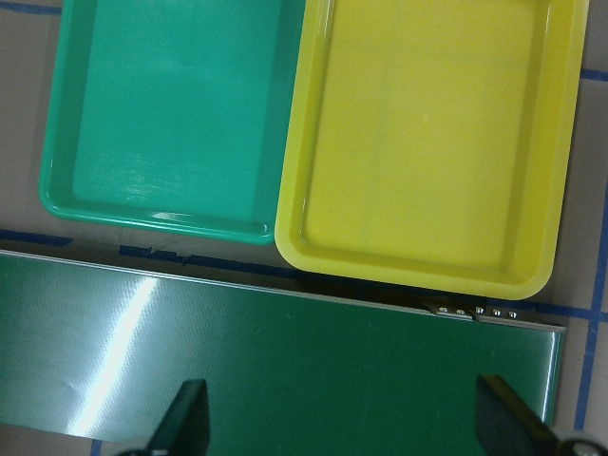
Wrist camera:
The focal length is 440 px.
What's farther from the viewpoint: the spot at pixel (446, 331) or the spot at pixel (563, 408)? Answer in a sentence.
The spot at pixel (563, 408) is the more distant one.
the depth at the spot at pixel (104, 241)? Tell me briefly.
45.4 centimeters.
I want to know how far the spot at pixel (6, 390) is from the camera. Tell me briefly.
About 38.7 centimeters.
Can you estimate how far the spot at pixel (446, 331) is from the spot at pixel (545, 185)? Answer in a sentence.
It comes to 16.8 centimeters.
